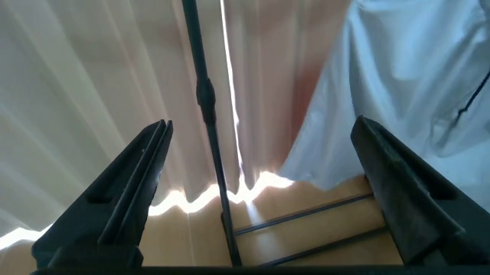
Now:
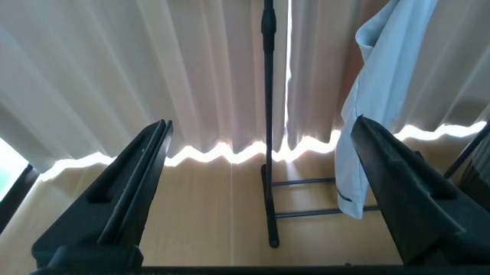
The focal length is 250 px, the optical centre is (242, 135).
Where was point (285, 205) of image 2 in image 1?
[251, 255]
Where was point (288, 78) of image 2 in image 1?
[236, 122]
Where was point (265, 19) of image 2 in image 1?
[200, 93]
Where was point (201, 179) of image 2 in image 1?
[155, 239]
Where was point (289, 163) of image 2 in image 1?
[250, 204]
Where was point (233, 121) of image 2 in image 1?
[183, 170]
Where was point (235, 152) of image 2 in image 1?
[190, 200]
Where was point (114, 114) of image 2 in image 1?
[34, 184]
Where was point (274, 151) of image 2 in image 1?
[231, 193]
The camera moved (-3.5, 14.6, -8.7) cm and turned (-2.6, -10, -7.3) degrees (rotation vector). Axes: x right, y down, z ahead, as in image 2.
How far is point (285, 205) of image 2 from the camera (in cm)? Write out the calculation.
Match in image 1: (251, 255)
Lens distortion: small
With the camera's turn undone = (251, 255) rotated by (2.6, 10, 7.3) degrees = (280, 246)
Shift in y = 246 - 205 = 41 px
Pixels from centre = 246 - 135 = 111 px
Depth = (focal length * move down - pixels from centre * move ahead) / shift = (250 * 14.6 - 111 * (-8.7)) / 41 = (3650 - (-965.7)) / 41 = 4615.7 / 41 = 112.6 cm
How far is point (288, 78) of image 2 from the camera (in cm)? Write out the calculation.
Match in image 1: (236, 122)
Lens distortion: small
With the camera's turn undone = (236, 122) rotated by (2.6, 10, 7.3) degrees = (282, 113)
Shift in y = 113 - 78 = 35 px
Pixels from centre = 113 - 135 = -22 px
Depth = (focal length * move down - pixels from centre * move ahead) / shift = (250 * 14.6 - (-22) * (-8.7)) / 35 = (3650 - 191.4) / 35 = 3458.6 / 35 = 98.8 cm
